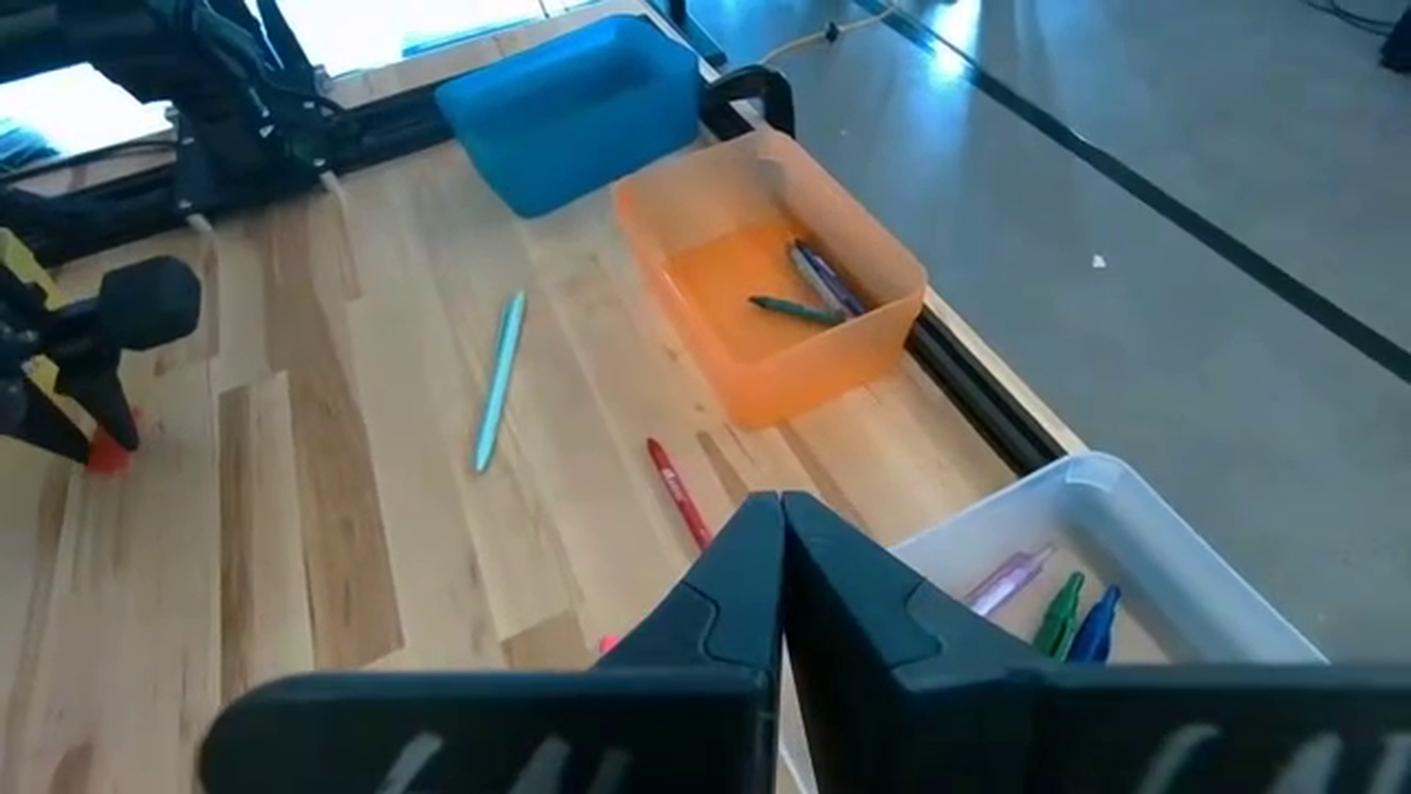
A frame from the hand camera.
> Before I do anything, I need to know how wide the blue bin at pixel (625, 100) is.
18.9 cm.
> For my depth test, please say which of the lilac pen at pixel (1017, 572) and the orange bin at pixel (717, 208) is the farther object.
The orange bin.
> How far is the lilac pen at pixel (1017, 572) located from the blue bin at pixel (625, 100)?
42.3 cm.
